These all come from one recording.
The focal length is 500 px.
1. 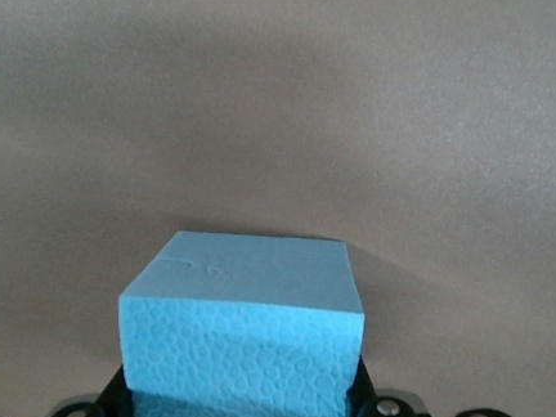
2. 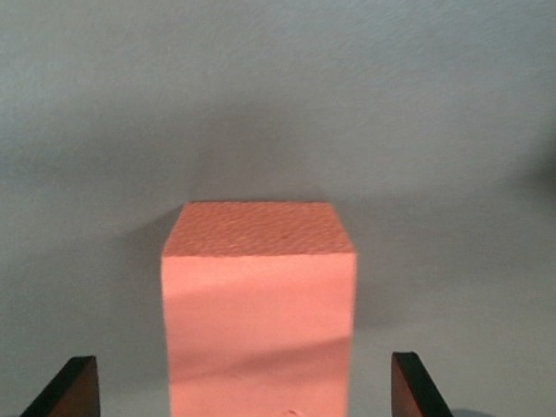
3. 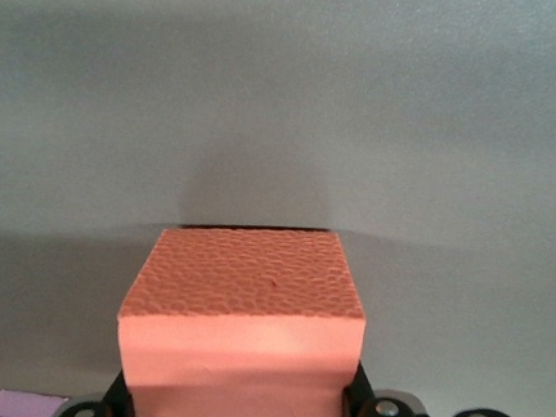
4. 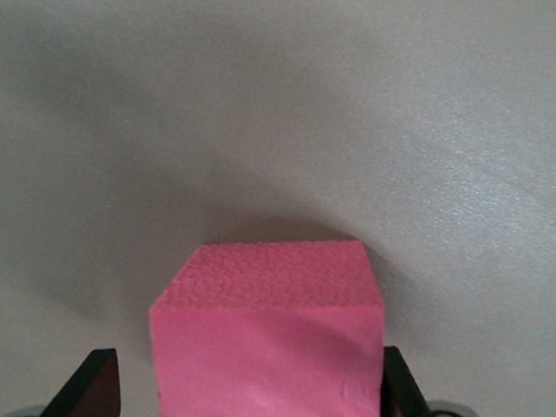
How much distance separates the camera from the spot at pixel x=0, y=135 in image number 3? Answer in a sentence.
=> From where the picture was taken, the spot at pixel x=0, y=135 in image number 3 is about 167 millimeters away.
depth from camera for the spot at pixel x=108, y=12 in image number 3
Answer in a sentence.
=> Measured from the camera, the spot at pixel x=108, y=12 in image number 3 is 152 millimeters away.
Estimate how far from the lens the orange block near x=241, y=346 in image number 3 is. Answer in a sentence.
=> Looking through the camera, the orange block near x=241, y=346 in image number 3 is about 125 millimeters away.
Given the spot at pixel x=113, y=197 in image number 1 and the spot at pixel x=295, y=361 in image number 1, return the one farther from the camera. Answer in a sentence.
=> Measured from the camera, the farther of the spot at pixel x=113, y=197 in image number 1 and the spot at pixel x=295, y=361 in image number 1 is the spot at pixel x=113, y=197 in image number 1.
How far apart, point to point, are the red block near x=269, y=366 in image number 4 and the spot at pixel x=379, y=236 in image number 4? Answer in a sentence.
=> Going straight from the red block near x=269, y=366 in image number 4 to the spot at pixel x=379, y=236 in image number 4 covers 74 millimeters.
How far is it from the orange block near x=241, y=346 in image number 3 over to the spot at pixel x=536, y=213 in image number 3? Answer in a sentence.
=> Measured in 3D, the distance from the orange block near x=241, y=346 in image number 3 to the spot at pixel x=536, y=213 in image number 3 is 117 millimeters.
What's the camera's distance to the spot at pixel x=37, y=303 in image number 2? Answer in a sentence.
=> The range from the camera to the spot at pixel x=37, y=303 in image number 2 is 215 millimeters.
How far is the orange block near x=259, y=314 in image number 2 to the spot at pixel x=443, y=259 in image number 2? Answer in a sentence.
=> Between the orange block near x=259, y=314 in image number 2 and the spot at pixel x=443, y=259 in image number 2, the distance is 99 millimeters.
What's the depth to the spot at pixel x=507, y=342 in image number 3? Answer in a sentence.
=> The spot at pixel x=507, y=342 in image number 3 appears at a camera distance of 197 millimeters.
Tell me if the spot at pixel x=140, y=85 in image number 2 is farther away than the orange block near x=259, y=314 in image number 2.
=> Yes.
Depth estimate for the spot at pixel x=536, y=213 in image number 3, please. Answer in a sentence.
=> Measured from the camera, the spot at pixel x=536, y=213 in image number 3 is 176 millimeters away.
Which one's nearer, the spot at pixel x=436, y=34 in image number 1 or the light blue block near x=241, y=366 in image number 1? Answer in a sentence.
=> From the camera's viewpoint, the closer of the spot at pixel x=436, y=34 in image number 1 and the light blue block near x=241, y=366 in image number 1 is the light blue block near x=241, y=366 in image number 1.
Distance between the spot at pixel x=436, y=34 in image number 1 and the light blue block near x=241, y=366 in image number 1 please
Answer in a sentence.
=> The light blue block near x=241, y=366 in image number 1 lies at a distance from the spot at pixel x=436, y=34 in image number 1 of about 118 millimeters.
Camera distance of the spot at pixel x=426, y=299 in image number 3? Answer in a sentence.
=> Seen from the camera, the spot at pixel x=426, y=299 in image number 3 lies at a depth of 190 millimeters.
